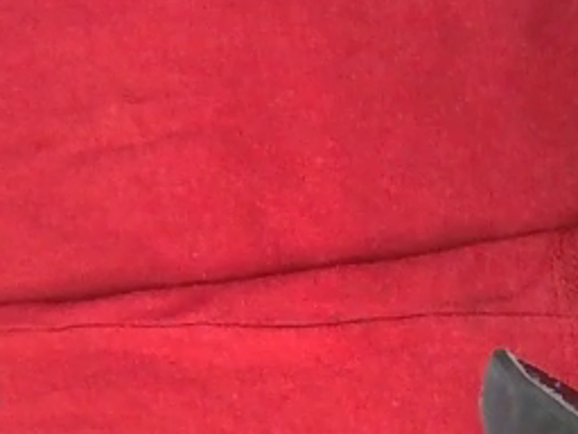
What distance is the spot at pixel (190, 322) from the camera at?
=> 305 millimeters
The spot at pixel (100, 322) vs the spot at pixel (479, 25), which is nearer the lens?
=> the spot at pixel (479, 25)
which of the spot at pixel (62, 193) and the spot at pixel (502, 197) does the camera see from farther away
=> the spot at pixel (62, 193)
